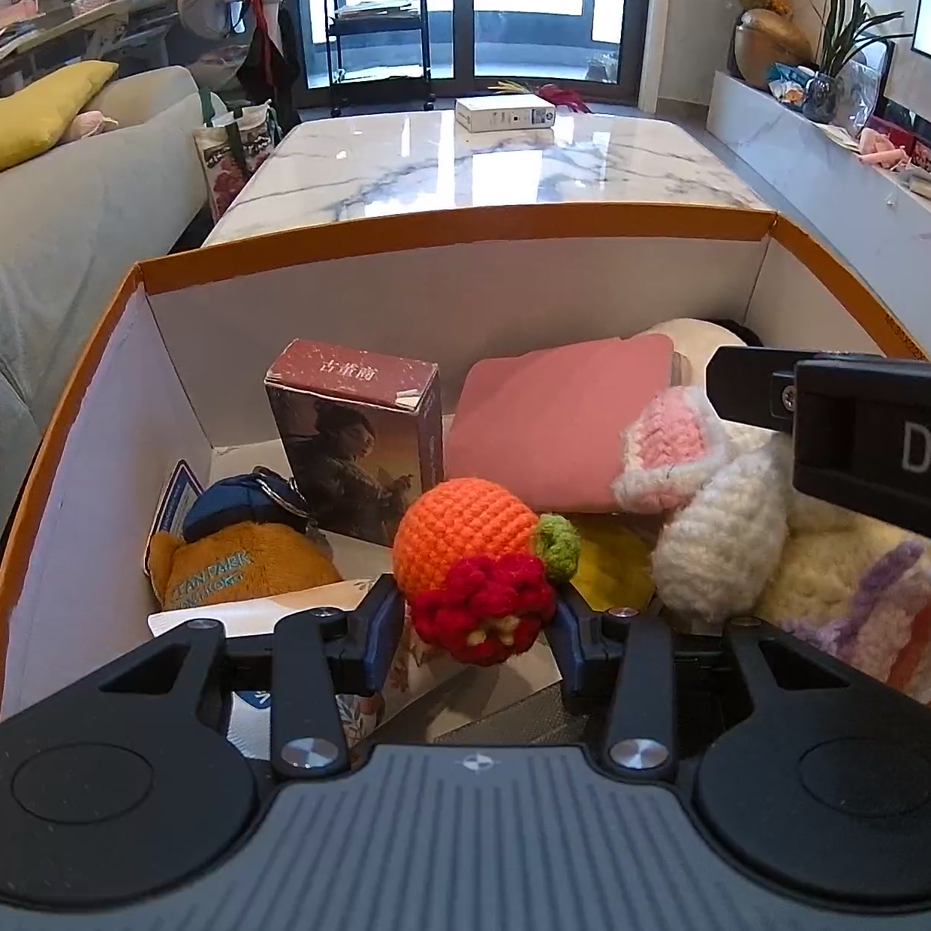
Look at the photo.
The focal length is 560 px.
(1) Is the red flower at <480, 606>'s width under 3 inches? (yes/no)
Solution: yes
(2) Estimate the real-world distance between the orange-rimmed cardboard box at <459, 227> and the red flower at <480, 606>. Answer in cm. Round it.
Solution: 15 centimetres
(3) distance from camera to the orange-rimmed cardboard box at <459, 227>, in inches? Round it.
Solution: 8 inches
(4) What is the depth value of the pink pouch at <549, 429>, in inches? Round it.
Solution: 8 inches
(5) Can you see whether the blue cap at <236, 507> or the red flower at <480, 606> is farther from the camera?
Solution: the blue cap
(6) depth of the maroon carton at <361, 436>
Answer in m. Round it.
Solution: 0.18 metres
